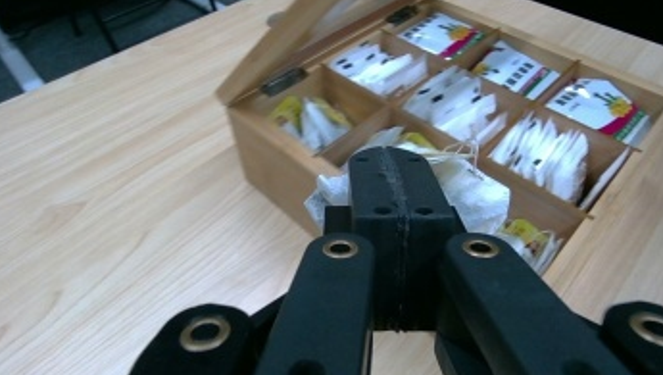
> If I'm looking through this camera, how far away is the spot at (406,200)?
9.5 cm
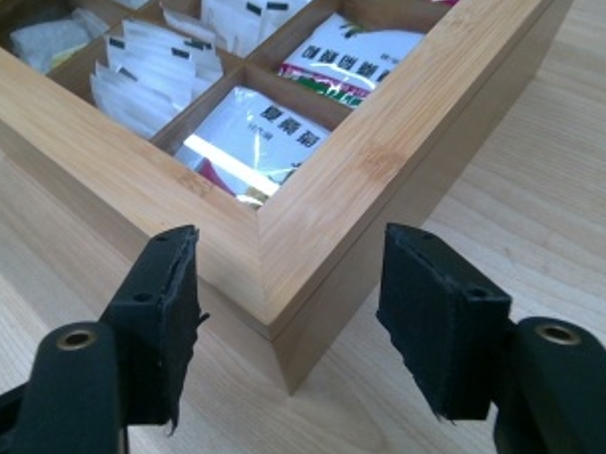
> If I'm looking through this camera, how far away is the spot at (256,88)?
17.1 cm
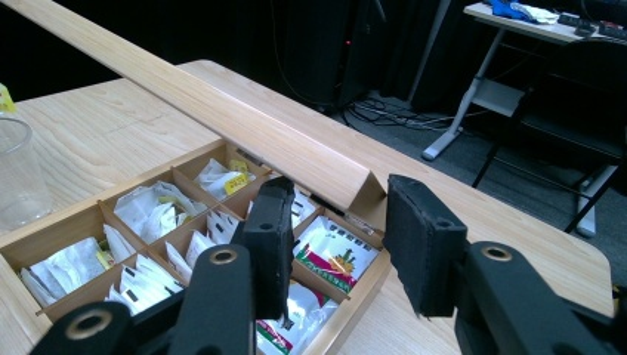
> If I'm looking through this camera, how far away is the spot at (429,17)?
204.4 cm
